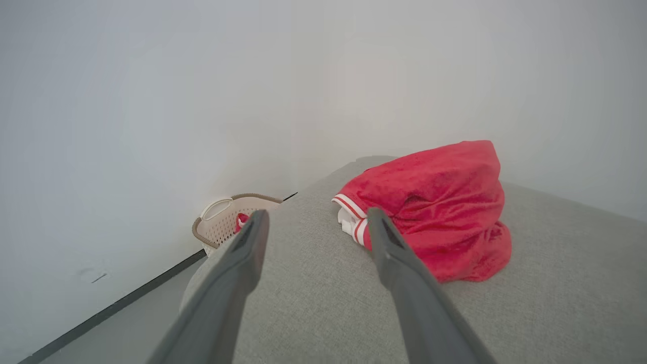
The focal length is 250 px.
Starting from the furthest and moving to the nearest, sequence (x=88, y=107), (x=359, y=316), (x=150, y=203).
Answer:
(x=150, y=203) > (x=88, y=107) > (x=359, y=316)

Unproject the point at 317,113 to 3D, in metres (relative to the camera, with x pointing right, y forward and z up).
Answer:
(-0.017, 0.843, 0.210)

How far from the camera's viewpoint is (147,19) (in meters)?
0.500

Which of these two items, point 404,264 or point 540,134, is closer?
point 404,264

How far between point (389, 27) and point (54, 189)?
0.811 m

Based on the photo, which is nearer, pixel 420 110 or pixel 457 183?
pixel 457 183

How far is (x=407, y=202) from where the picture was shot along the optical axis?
0.956ft

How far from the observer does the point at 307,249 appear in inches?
12.05

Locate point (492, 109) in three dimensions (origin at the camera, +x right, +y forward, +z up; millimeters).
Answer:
(388, 553, 149)

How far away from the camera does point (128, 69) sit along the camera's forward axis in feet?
1.653

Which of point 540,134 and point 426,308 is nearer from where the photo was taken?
point 426,308

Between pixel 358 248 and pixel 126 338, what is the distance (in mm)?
676

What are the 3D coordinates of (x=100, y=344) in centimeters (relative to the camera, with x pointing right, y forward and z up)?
(-53.7, 56.4, -41.1)

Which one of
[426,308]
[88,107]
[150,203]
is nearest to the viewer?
[426,308]

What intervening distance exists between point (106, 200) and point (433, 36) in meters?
0.834

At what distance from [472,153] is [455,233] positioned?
0.098 metres

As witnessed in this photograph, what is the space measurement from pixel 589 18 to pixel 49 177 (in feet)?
3.441

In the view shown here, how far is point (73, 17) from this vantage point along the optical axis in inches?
16.16

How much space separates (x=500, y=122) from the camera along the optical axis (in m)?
0.554

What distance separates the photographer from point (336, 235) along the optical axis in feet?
1.044

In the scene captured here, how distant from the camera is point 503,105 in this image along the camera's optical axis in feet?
1.763

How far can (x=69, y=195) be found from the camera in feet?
1.595

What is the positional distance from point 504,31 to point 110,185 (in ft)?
2.969
